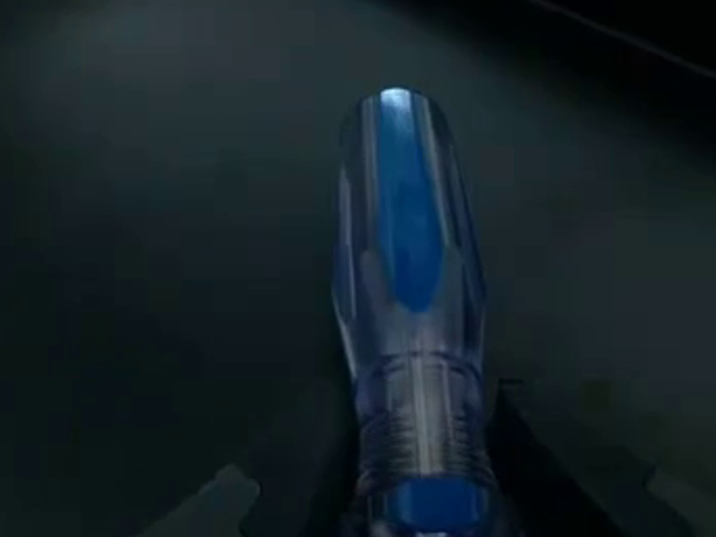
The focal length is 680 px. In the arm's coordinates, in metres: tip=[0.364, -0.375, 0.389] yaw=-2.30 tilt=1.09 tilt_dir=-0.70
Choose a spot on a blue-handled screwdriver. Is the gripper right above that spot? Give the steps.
Blue-handled screwdriver: pixel (406, 309)
Where the gripper would land: (417, 403)
Offset right in the picture ≈ -0.002 m
Offset up in the picture ≈ 0.004 m
Picture right, in the arm's axes = (cos(yaw), sin(yaw)) = (cos(-2.30), sin(-2.30)) = (-0.666, -0.746)
Picture up, in the arm's axes = (-sin(yaw), cos(yaw)) = (0.746, -0.666)
Move = offset right × picture right + offset up × picture up = -0.002 × (-0.666, -0.746) + 0.004 × (0.746, -0.666) = (0.004, -0.001) m
Goal = tip + move = (0.364, -0.375) + (0.004, -0.001) = (0.368, -0.376) m
Distance to move = √(0.004² + (-0.001)²) = 0.004 m
Lined up (within 0.02 m)? 0.004 < 0.02, so yes
